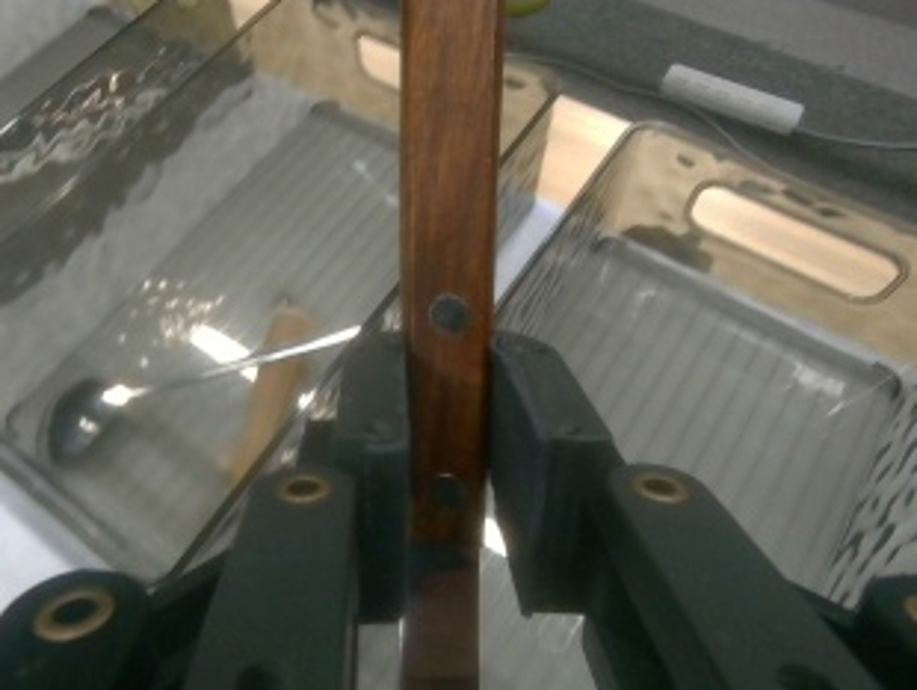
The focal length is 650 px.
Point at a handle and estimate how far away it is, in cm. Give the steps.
Pixel: (445, 164)
Edges: (406, 339), (488, 341)
Apparent span = √((488 - 406)² + (341 - 339)²) = 82 px
True span ≈ 1.1 cm
Depth = focal length × true span / apparent span = 650 × 1.1 / 82 = 8.7 cm
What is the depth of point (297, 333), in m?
0.318
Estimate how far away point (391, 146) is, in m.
0.374
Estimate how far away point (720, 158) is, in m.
0.266
